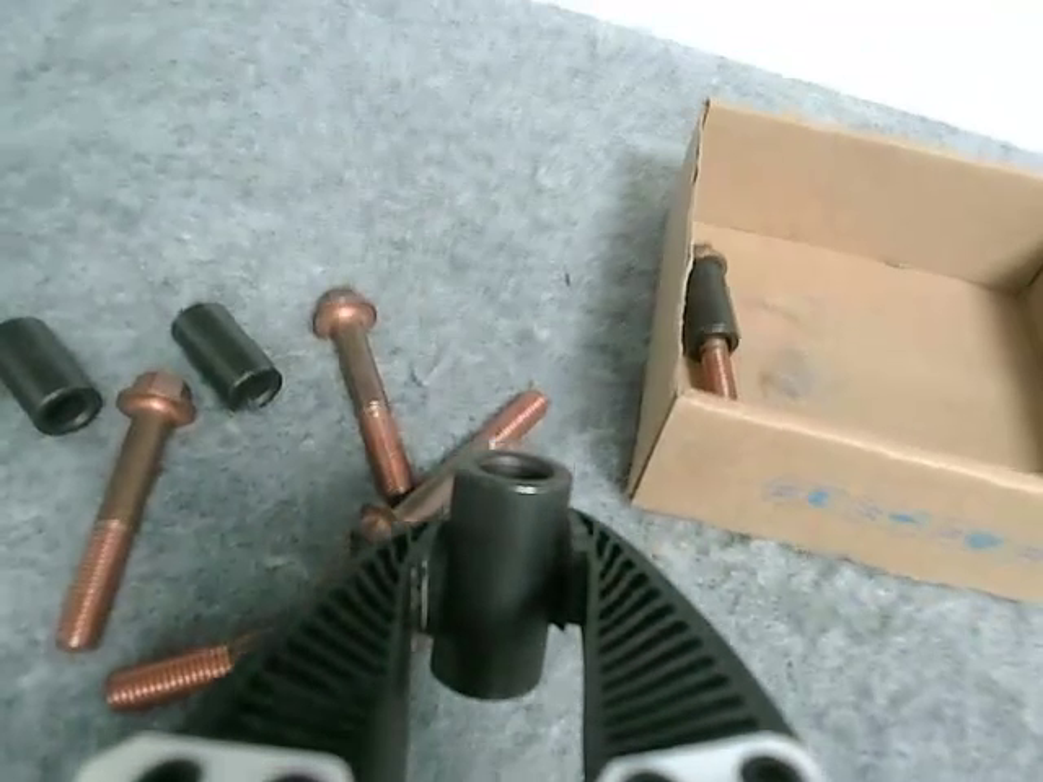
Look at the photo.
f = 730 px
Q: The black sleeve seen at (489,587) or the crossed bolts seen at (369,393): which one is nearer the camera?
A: Out of the black sleeve seen at (489,587) and the crossed bolts seen at (369,393), closest to the camera is the black sleeve.
